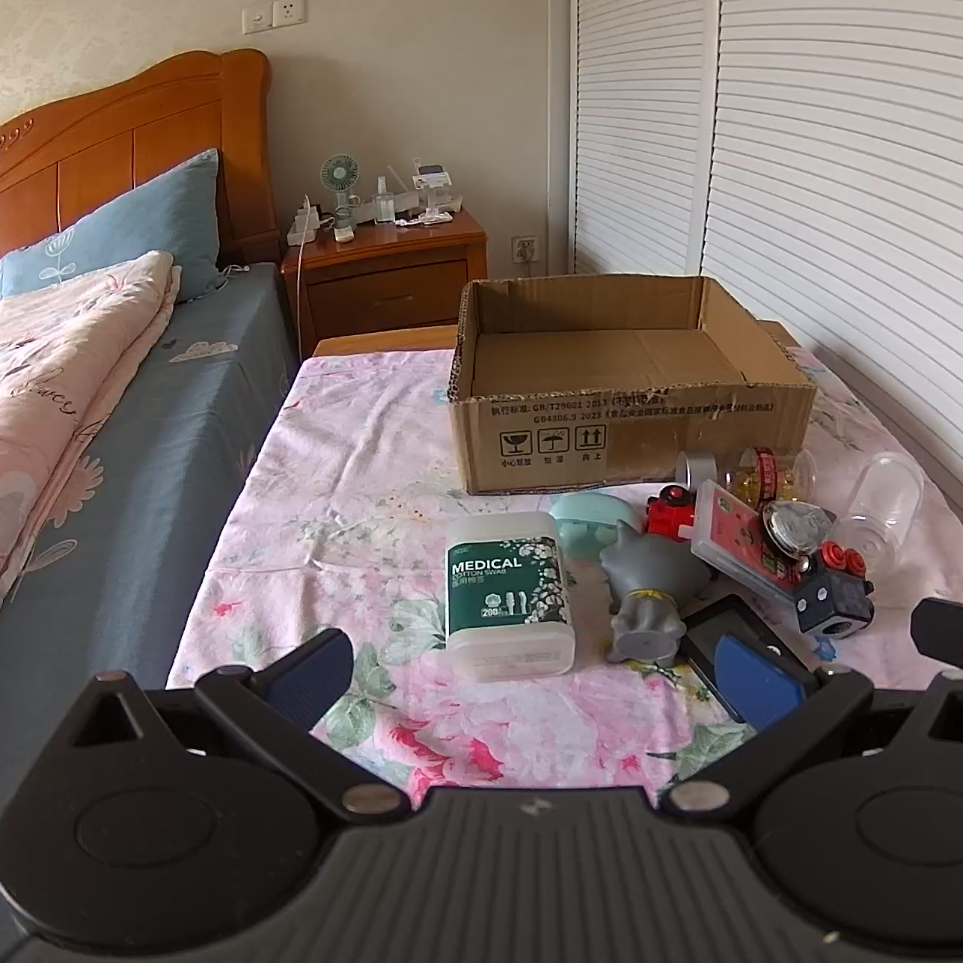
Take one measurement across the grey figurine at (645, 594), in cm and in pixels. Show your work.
True size: about 6.9 cm
Edges: (624, 658), (665, 537)
Size in pixels = sqrt((665 - 624)^2 + (658 - 537)^2) = 128 px
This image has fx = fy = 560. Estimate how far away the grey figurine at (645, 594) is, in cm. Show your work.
Depth = focal length * true size / size in pixels = 560 * 6.9 / 128 = 30.2 cm
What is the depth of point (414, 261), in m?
1.172
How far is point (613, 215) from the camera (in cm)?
126.8
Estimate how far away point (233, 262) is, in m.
1.167
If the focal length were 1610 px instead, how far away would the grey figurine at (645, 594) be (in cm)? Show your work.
Depth = focal length * true size / size in pixels = 1610 * 6.9 / 128 = 86.8 cm
